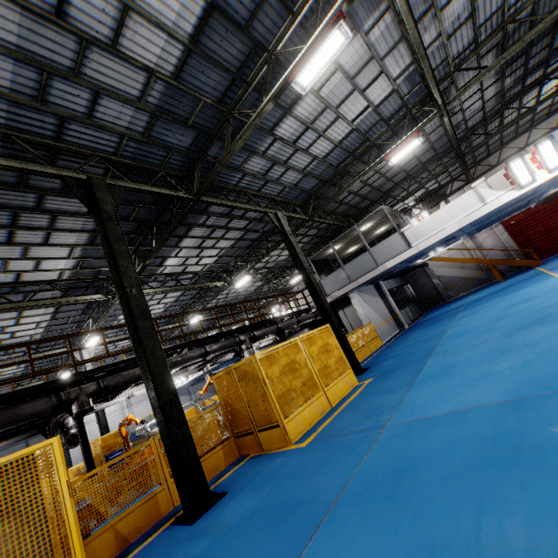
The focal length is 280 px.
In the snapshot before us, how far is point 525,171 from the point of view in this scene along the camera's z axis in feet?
39.3

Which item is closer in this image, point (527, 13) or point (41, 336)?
point (527, 13)

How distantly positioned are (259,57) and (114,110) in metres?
4.04

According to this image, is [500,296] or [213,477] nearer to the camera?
[213,477]

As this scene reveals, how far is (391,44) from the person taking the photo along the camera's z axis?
8.96 m

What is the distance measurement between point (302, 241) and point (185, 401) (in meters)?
27.7

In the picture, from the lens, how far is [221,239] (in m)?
15.7

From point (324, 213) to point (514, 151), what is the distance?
54.6 feet

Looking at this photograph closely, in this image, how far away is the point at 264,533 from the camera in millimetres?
3607

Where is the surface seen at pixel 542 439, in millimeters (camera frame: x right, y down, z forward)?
(2753, 1679, 2912)

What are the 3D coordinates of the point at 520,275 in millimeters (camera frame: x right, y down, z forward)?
(15772, -199, 18188)

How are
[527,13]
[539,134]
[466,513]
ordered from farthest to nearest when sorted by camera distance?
[539,134]
[527,13]
[466,513]

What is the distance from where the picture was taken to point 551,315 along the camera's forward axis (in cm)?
694

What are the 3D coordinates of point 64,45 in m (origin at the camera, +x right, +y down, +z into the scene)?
(-4.31, -4.68, 5.60)

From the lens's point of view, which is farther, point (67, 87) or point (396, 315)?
point (396, 315)

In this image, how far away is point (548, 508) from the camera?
2162 mm

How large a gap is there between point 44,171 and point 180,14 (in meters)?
4.63

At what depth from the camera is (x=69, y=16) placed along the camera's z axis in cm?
526

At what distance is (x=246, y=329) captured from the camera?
14.8 meters

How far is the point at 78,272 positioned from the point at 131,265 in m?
8.28

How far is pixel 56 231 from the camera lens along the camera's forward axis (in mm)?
9859

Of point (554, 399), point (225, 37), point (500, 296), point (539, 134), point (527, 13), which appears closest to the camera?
point (554, 399)

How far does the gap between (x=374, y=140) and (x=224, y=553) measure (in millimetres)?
14927
